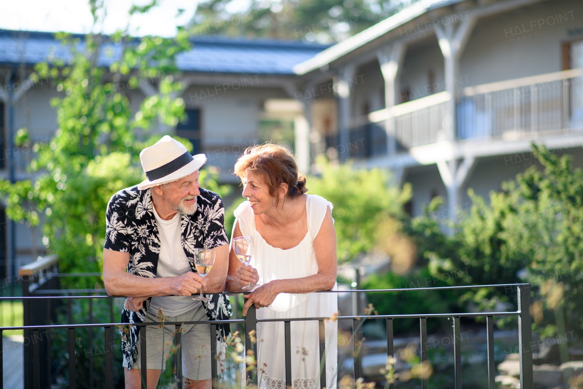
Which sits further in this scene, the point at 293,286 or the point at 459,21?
the point at 459,21

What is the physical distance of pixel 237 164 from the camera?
116 inches

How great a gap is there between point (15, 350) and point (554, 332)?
614cm

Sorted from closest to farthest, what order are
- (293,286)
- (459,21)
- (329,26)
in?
(293,286) < (459,21) < (329,26)

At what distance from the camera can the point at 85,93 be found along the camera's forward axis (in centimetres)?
773

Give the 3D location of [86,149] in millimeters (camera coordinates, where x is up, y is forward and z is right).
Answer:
(614, 7461, -2786)

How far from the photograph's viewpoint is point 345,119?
16078 mm

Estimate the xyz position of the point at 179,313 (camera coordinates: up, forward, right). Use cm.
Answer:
(-63, 290, -59)

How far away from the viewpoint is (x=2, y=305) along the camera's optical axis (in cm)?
1012

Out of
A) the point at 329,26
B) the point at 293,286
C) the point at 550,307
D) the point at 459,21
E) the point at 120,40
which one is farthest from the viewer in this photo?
the point at 329,26

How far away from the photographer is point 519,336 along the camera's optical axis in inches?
103

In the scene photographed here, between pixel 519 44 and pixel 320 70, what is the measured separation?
248 inches

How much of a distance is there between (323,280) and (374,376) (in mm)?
3779

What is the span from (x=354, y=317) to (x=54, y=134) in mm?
14833

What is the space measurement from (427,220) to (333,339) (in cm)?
431

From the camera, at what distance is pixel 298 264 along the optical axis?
2.99 metres

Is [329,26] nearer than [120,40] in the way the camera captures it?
No

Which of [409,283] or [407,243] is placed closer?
[409,283]

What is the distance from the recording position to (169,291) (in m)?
2.64

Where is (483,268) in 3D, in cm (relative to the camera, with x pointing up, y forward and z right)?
(-87, 642, 224)

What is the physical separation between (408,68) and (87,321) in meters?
12.5

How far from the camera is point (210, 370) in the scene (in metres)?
3.01

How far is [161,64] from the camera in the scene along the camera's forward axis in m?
8.51
